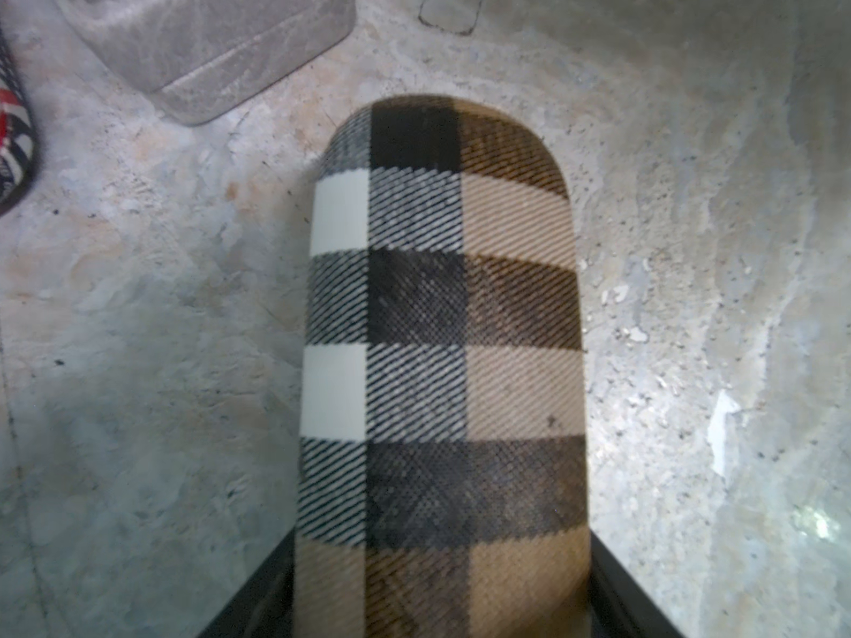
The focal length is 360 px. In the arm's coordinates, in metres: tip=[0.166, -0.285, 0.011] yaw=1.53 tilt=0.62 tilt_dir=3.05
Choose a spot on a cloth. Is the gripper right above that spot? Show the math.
Cloth: at (471, 314)
Where the gripper would land: (440, 522)
Offset right in the picture ≈ 0.005 m
Offset up in the picture ≈ 0.048 m
Picture right, in the arm's axes = (cos(yaw), sin(yaw)) = (cos(1.53), sin(1.53)) = (0.041, 0.999)
Picture up, in the arm's axes = (-sin(yaw), cos(yaw)) = (-0.999, 0.041)
Move = offset right × picture right + offset up × picture up = 0.005 × (0.041, 0.999) + 0.048 × (-0.999, 0.041) = (-0.048, 0.007) m
Goal = tip + move = (0.166, -0.285) + (-0.048, 0.007) = (0.118, -0.278) m
Length of the move = √((-0.048)² + 0.007²) = 0.049 m
Lined up (within 0.02 m)? 0.049 ≥ 0.02, so no
